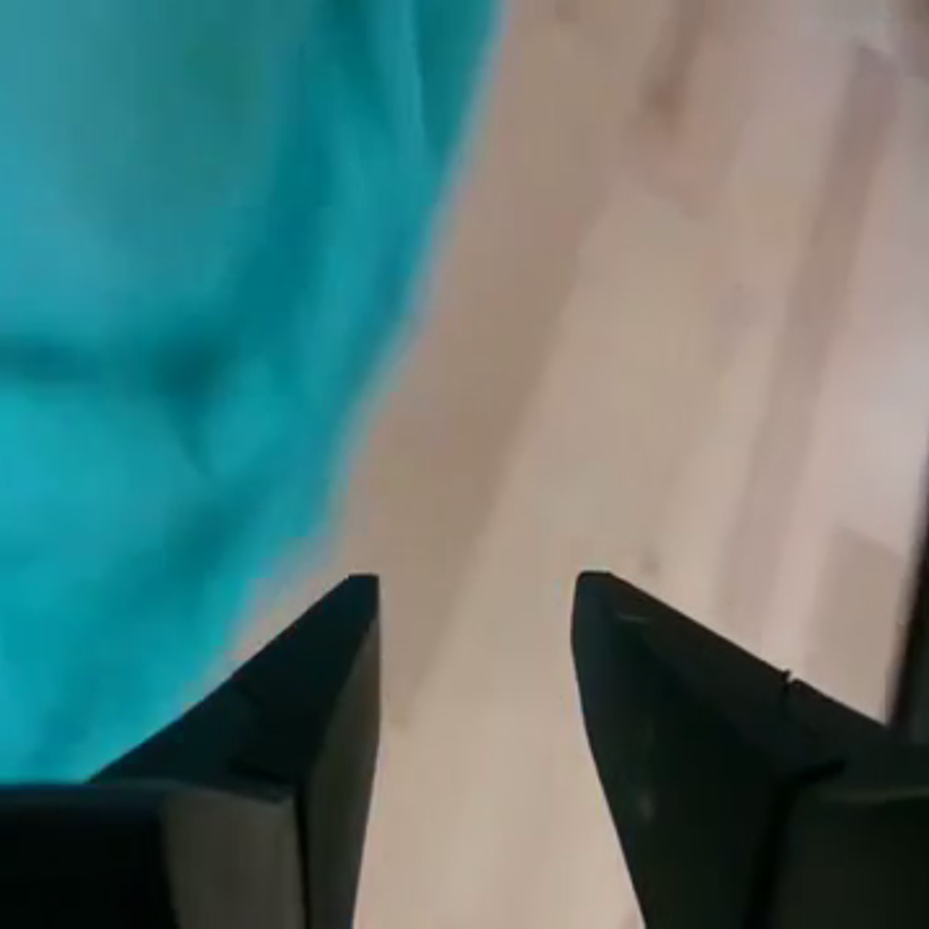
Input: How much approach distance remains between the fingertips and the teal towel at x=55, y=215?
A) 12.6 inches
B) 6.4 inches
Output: B
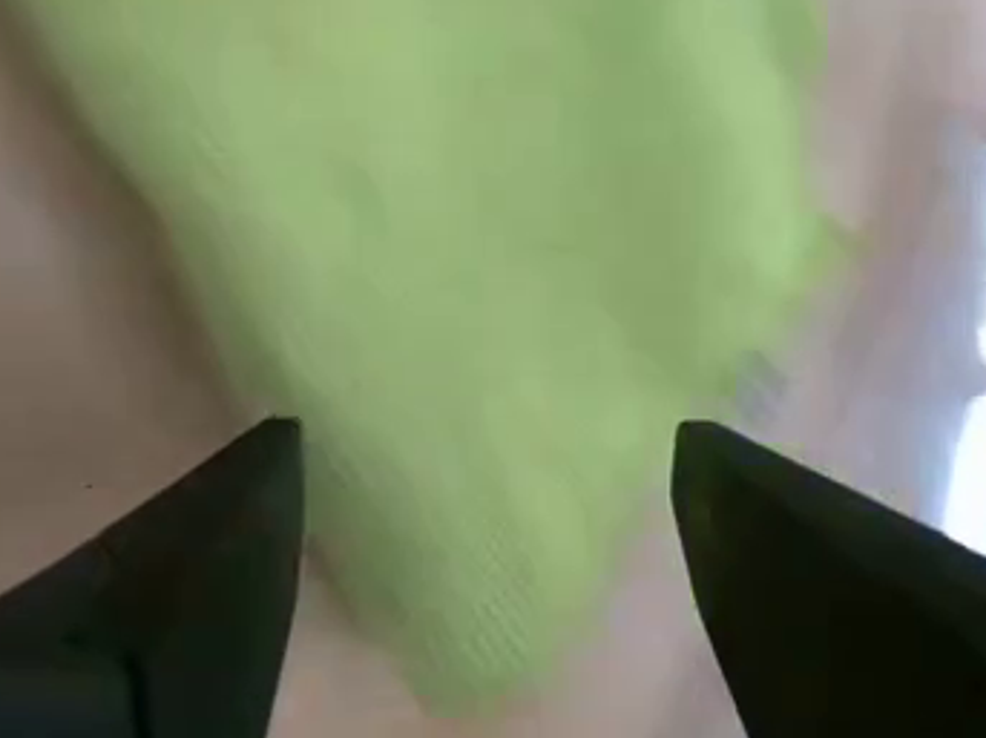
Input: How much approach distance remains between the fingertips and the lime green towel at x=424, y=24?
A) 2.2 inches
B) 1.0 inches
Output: A
